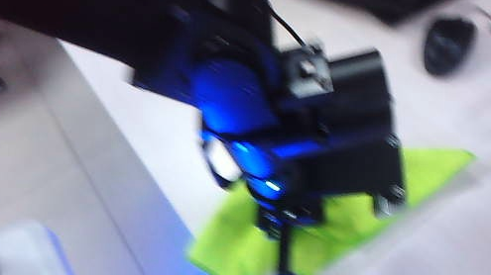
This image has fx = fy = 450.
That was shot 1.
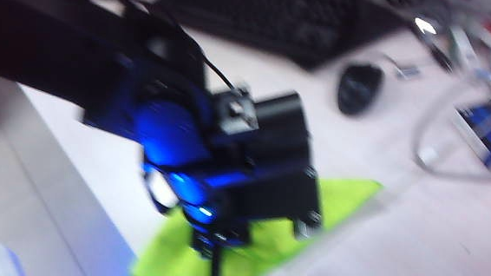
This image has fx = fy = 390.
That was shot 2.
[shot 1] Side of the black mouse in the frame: right.
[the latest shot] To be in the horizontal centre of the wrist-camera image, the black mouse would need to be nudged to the left.
